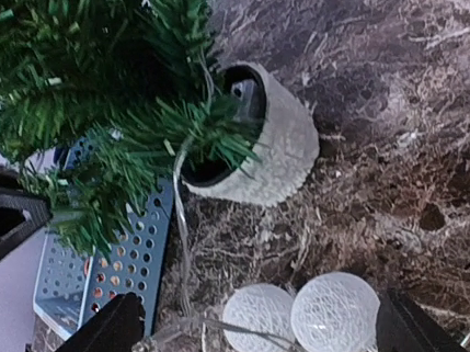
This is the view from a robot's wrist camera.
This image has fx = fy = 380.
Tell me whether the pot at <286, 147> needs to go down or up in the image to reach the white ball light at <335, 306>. Down
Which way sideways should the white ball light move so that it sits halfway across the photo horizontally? Left
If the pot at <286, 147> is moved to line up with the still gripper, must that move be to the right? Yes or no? No
